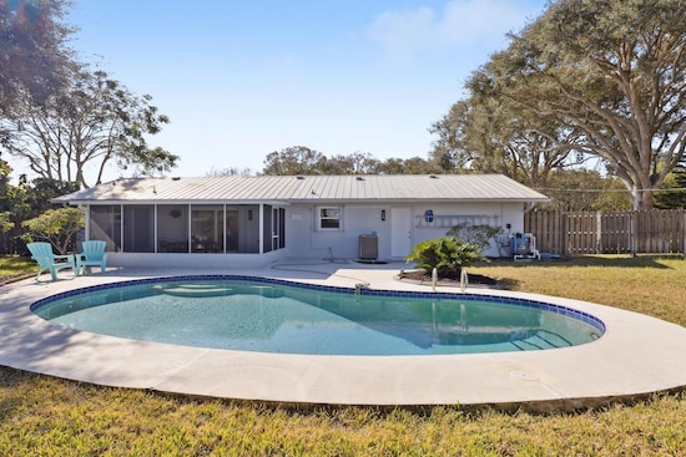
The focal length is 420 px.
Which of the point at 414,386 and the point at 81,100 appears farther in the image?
the point at 81,100

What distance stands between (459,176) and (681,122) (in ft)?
42.6

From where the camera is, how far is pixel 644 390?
355cm

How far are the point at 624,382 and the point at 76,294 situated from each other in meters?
9.19

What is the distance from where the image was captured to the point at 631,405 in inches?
133

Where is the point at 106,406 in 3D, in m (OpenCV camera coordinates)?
(-1.80, 1.36, 3.09)

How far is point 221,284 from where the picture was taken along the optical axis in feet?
33.6

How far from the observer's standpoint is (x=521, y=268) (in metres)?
12.0

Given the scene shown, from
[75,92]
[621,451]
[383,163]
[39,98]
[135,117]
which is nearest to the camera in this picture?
[621,451]

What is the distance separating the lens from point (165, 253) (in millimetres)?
12467

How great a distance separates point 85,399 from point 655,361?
17.2 ft

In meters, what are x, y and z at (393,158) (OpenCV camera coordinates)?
(4.20, -5.92, 35.63)

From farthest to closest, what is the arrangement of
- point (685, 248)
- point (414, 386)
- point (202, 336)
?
point (685, 248), point (202, 336), point (414, 386)

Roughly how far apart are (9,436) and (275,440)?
1.77 m

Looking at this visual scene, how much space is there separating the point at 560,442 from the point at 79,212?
14.1m

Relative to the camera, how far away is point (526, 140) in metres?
26.6

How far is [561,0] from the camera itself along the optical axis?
52.1 feet

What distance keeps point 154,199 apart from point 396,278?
24.3 ft

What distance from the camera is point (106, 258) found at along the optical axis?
11774 millimetres

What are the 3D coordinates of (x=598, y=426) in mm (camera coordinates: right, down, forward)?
(1762, 1376, 3000)

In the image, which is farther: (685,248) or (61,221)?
(685,248)

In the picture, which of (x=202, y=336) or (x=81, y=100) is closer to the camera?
(x=202, y=336)

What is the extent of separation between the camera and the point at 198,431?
276 cm
